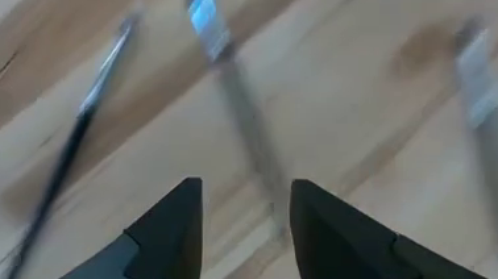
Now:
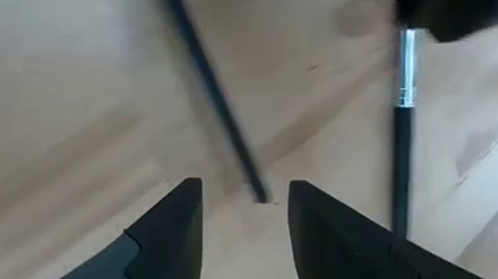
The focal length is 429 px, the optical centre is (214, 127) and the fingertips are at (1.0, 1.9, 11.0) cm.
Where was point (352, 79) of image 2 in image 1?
[419, 109]
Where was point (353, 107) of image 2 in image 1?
[427, 129]
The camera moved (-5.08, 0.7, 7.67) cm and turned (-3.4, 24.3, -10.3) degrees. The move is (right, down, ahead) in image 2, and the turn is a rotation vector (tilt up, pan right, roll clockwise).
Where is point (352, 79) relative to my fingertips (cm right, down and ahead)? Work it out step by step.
Same point in image 1: (419, 109)
Lens distortion: small
With the camera's turn undone = (419, 109) rotated by (3.4, -24.3, 10.3) degrees = (226, 104)
Shift in x = 226 − 352 = -126 px
Pixels from centre = 226 − 214 = 12 px
Depth = (focal length × move right − pixels from centre × move ahead) ÷ shift = (429 × (-5.08) − 12 × 7.67) ÷ (-126) = (-2179.32 − 92.04) ÷ (-126) = -2271.36 ÷ (-126) = 18.0 cm
Right of the camera = (x − centre x) × depth ÷ focal length = (352 − 214) × 18.0 ÷ 429 = 5.8 cm
Down from the camera = (y − centre y) × depth ÷ focal length = (79 − 127) × 18.0 ÷ 429 = -2.0 cm
From the fingertips = (right, down, depth) − fingertips = (5.8, -2.0, 18.0) − (1.0, 1.9, 11.0) = (4.8, -3.9, 7.0) cm
Would the fingertips close on that exact spot? no
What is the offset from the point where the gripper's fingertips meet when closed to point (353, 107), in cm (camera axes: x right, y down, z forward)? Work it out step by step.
Same point in image 1: (427, 129)
Lens distortion: small
With the camera's turn undone = (427, 129) rotated by (3.4, -24.3, 10.3) degrees = (229, 123)
Shift in x = 229 − 353 = -124 px
Pixels from centre = 229 − 214 = 15 px
Depth = (focal length × move right − pixels from centre × move ahead) ÷ shift = (429 × (-5.08) − 15 × 7.67) ÷ (-124) = (-2179.32 − 115.05) ÷ (-124) = -2294.37 ÷ (-124) = 18.5 cm
Right of the camera = (x − centre x) × depth ÷ focal length = (353 − 214) × 18.5 ÷ 429 = 6.0 cm
Down from the camera = (y − centre y) × depth ÷ focal length = (107 − 127) × 18.5 ÷ 429 = -0.9 cm
From the fingertips = (right, down, depth) − fingertips = (6.0, -0.9, 18.5) − (1.0, 1.9, 11.0) = (5.0, -2.8, 7.5) cm
Would the fingertips close on that exact spot? no
